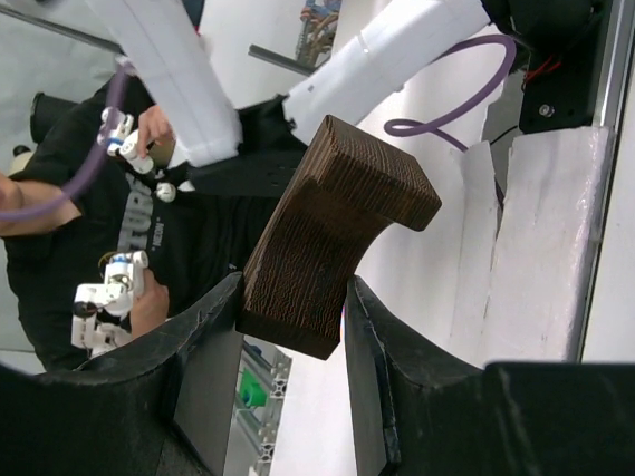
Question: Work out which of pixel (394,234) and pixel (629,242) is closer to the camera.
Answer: Pixel (629,242).

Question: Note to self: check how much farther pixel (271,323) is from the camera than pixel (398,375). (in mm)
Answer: Roughly 61 millimeters farther from the camera.

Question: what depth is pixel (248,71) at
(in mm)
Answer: It's roughly 2120 millimeters from the lens.

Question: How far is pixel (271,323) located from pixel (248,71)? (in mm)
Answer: Best guess: 2186 millimeters.

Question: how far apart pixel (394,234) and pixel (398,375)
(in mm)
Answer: About 552 millimeters, straight-line.

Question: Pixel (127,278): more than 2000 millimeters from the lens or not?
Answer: Nope

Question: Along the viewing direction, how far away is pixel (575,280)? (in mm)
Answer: The camera is 360 millimeters from pixel (575,280).

